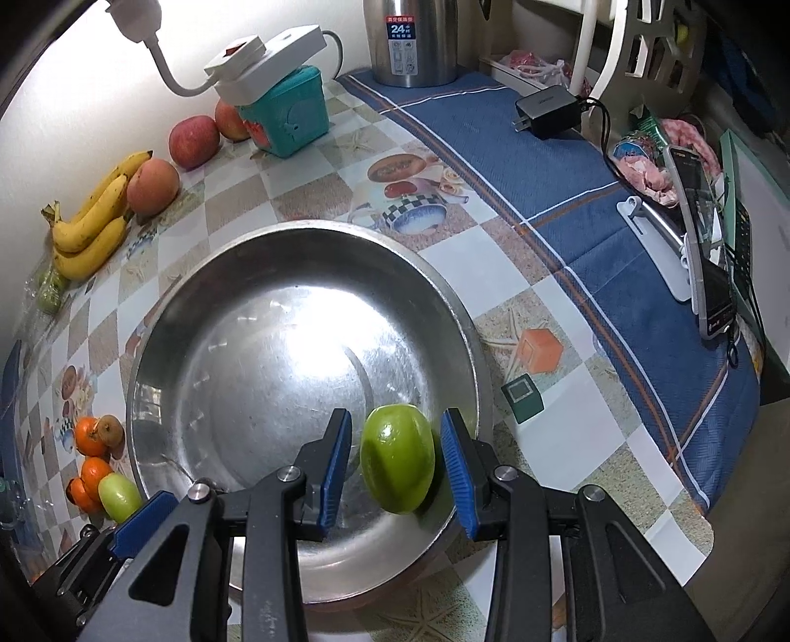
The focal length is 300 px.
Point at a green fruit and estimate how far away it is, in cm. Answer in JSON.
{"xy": [397, 459], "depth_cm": 12.7}
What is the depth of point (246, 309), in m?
0.199
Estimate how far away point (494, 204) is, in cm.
21.6
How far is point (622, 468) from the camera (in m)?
0.139
